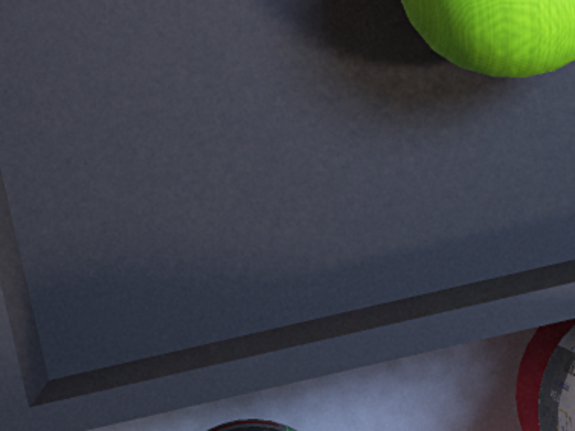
Operator: From where this photo was taken, how far away is the spot at [533, 174]?
Robot: 605 millimetres
Operator: Compute the norm of the vector from the spot at [530, 297] to the spot at [528, 252].
Robot: 74 millimetres
Operator: Estimate depth: the spot at [530, 297].
Robot: 533 millimetres
Operator: Camera-to-spot at [537, 395] range?
Robot: 572 millimetres
Operator: Estimate the camera's range to the spot at [272, 424].
Robot: 592 millimetres
Operator: Estimate depth: the spot at [366, 328].
Robot: 536 millimetres
Operator: What's the depth of the spot at [528, 252] in this frame?
Robot: 606 millimetres
Operator: What is the depth value of the spot at [334, 166]?
Robot: 601 millimetres
